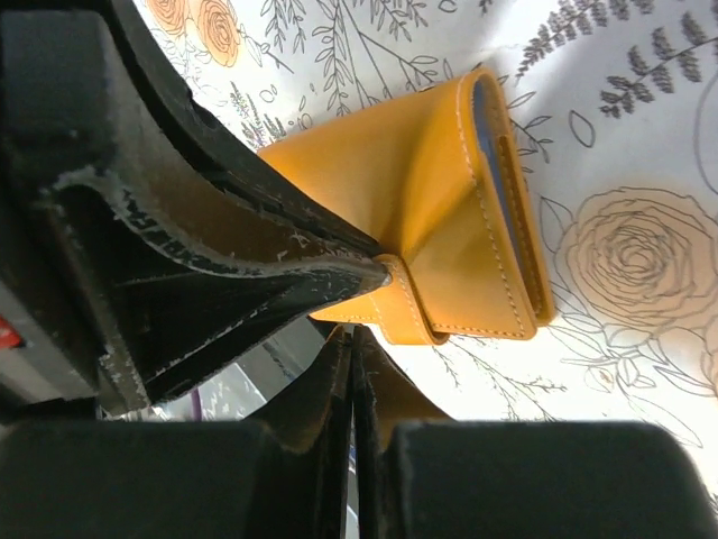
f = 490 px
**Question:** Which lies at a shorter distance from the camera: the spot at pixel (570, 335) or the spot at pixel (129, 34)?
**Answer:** spot at pixel (129, 34)

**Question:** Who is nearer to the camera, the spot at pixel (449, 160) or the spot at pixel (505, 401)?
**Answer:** spot at pixel (449, 160)

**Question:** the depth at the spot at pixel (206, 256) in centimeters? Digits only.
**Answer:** 7.3

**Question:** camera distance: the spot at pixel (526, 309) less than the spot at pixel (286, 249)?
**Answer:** no

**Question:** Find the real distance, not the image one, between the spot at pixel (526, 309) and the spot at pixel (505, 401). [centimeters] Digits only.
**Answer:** 5.6

